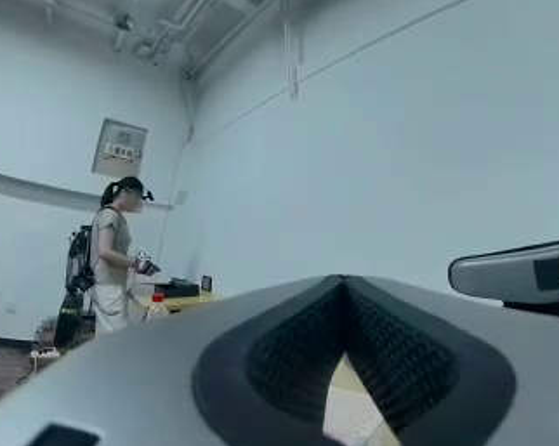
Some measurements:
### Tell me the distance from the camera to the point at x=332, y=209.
From the lens, the point at x=332, y=209 is about 133 cm away.

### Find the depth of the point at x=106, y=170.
The range from the camera to the point at x=106, y=170 is 254 cm.

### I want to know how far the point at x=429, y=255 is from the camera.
Looking through the camera, the point at x=429, y=255 is about 95 cm away.

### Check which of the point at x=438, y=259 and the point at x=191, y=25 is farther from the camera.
In terms of distance to the camera, between the point at x=438, y=259 and the point at x=191, y=25 the larger belongs to the point at x=191, y=25.

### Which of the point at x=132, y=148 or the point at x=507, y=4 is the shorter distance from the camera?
Comparing the point at x=132, y=148 and the point at x=507, y=4, the smaller distance from the camera belongs to the point at x=507, y=4.

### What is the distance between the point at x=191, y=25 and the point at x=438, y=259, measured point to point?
The Euclidean distance from the point at x=191, y=25 to the point at x=438, y=259 measures 291 cm.

